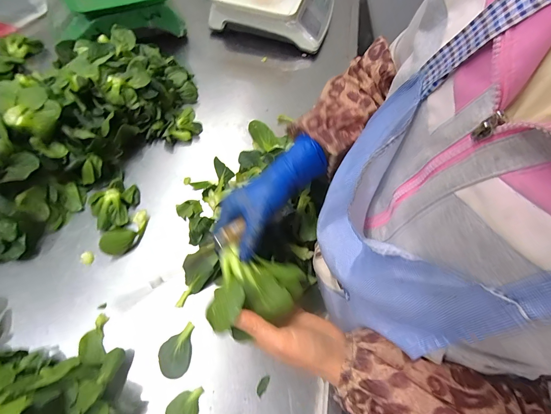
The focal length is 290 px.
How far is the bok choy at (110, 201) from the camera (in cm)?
47.6
